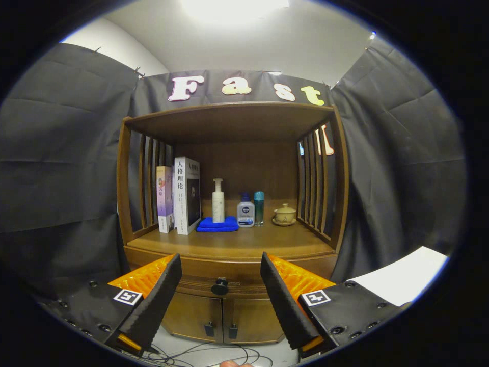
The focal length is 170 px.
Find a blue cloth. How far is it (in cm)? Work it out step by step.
Position in the image: (229, 226)
Opposite edges: (198, 225), (236, 223)
Size in the image = √((236 − 198)² + (225 − 223)²) = 38 px
True size ≈ 12.3 cm
Depth = focal length × true size ÷ size in the image = 170 × 12.3 ÷ 38 = 55.0 cm
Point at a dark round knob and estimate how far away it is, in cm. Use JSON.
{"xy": [220, 288], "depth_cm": 29.6}
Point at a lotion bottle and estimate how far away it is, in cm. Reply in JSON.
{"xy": [218, 195], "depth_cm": 58.1}
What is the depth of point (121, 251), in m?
0.821
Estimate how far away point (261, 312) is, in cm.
31.7
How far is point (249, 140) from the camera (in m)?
0.635
